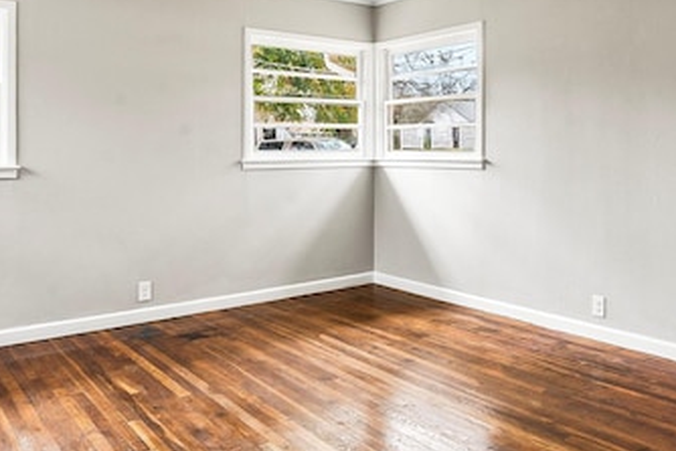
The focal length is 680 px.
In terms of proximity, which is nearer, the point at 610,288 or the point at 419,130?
the point at 610,288

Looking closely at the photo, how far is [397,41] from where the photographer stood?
598 centimetres

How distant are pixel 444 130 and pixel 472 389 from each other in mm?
2615

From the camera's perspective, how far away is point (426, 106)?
19.3 feet

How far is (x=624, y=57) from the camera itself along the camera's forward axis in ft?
13.8

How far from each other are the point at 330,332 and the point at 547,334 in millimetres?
1497

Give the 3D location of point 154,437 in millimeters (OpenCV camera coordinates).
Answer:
(-818, 948, 3188)

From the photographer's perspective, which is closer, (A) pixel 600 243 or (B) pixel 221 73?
(A) pixel 600 243

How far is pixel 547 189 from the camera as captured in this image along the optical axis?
4.77 m

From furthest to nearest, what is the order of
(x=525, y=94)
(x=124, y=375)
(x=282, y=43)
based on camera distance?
(x=282, y=43) > (x=525, y=94) > (x=124, y=375)

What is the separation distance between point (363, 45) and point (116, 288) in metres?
3.02

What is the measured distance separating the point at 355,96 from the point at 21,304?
128 inches

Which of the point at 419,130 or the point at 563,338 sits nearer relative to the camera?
the point at 563,338

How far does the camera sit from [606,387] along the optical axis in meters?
3.68

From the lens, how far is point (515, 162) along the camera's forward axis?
16.4ft

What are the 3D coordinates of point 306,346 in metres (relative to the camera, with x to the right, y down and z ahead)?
(-0.20, 0.78, 4.53)

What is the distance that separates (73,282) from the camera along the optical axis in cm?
488

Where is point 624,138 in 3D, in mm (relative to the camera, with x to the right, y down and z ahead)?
(1848, -564, 4255)

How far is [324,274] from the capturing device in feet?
20.1

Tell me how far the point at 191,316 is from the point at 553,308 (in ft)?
8.90

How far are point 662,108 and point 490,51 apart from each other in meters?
1.48

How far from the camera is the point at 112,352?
4.49m

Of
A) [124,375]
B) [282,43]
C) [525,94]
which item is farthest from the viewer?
[282,43]
